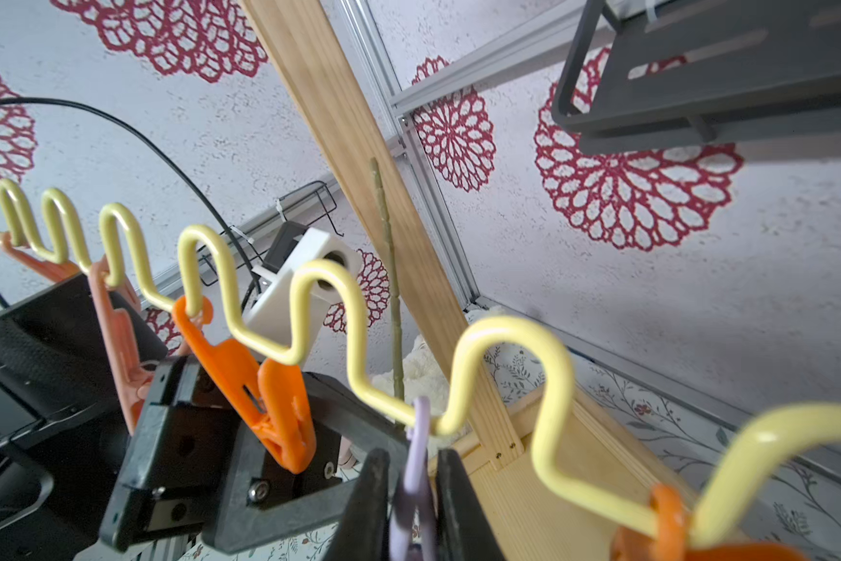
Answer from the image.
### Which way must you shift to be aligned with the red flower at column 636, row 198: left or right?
Right, I think.

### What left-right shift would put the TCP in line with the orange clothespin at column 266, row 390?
My estimate is 5.9 centimeters left.

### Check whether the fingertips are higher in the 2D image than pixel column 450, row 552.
Yes.

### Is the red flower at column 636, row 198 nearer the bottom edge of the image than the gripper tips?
No.

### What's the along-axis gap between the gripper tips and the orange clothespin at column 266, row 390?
Estimated 3.5 centimeters.

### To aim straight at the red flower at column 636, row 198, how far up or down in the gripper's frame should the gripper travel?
That's 0.6 centimeters up, gripper frame.

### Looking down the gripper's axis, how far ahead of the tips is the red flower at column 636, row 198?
About 30.2 centimeters.

